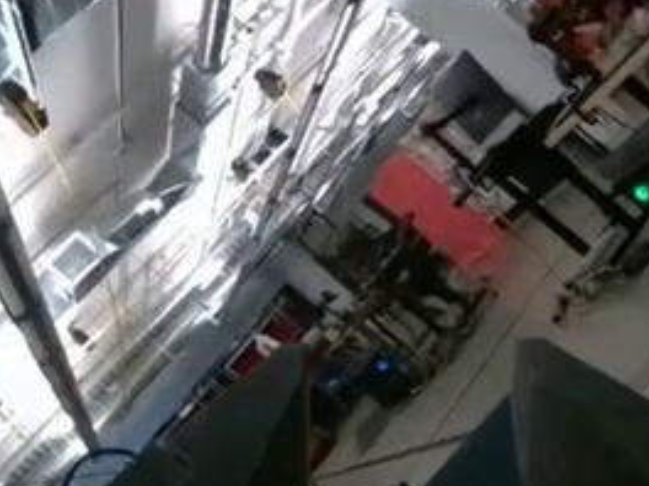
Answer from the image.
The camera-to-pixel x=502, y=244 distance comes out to 4.8 metres.
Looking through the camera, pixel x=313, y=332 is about 4.9 metres away.
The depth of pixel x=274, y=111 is 4.9 metres.
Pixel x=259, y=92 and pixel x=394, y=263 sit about 1.3 metres from each other.
